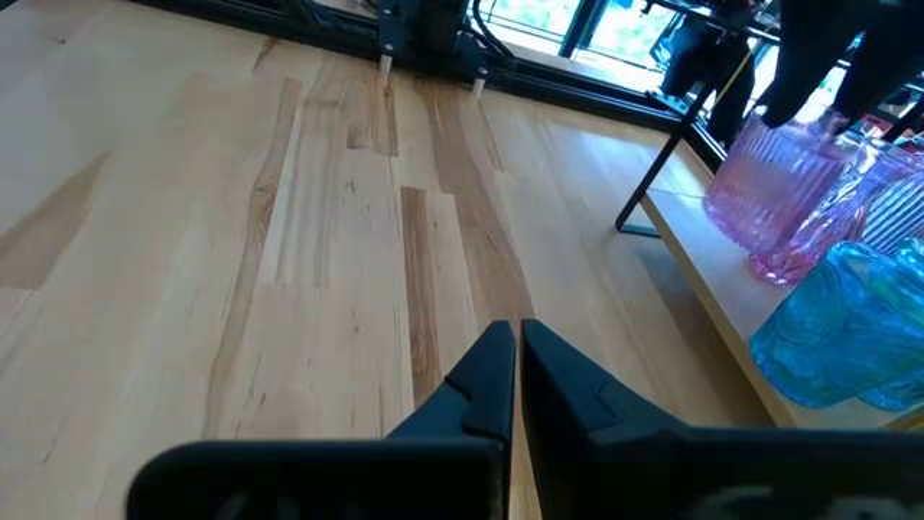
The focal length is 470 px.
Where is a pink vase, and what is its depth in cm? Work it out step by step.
Pixel: (787, 161)
Edge pixels: (727, 233), (814, 123)
Size in pixels = √((814 − 727)² + (233 − 123)²) = 140 px
Real size ≈ 8.3 cm
Depth = focal length × real size ÷ size in pixels = 470 × 8.3 ÷ 140 = 27.9 cm
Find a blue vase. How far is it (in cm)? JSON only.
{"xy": [839, 340], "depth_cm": 25.2}
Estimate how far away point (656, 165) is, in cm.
39.0
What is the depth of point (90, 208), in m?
0.268
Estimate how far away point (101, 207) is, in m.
0.272
